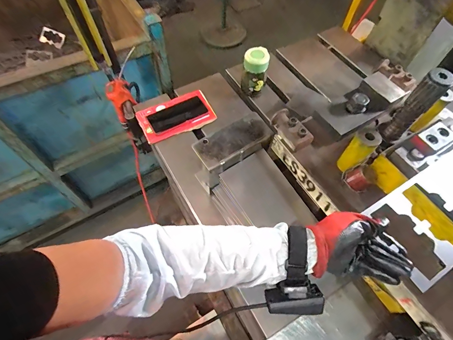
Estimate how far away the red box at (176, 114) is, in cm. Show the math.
Edges: (141, 129), (209, 104)
True size ≈ 19.9 cm
Apparent size = √((209 − 141)² + (129 − 104)²) = 72 px
Focal length ≈ 270 px
Depth = focal length × true size / apparent size = 270 × 19.9 / 72 = 74.6 cm
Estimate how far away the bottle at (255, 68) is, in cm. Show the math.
Edges: (259, 46), (251, 97)
True size ≈ 14.3 cm
Apparent size = √((259 − 251)² + (97 − 46)²) = 52 px
Depth = focal length × true size / apparent size = 270 × 14.3 / 52 = 74.2 cm
